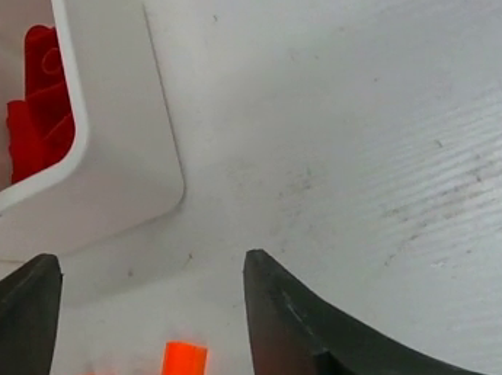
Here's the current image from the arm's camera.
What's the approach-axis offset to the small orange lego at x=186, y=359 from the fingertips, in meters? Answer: approx. 0.021 m
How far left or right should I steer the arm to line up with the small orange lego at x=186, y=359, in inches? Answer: right 0.5 in
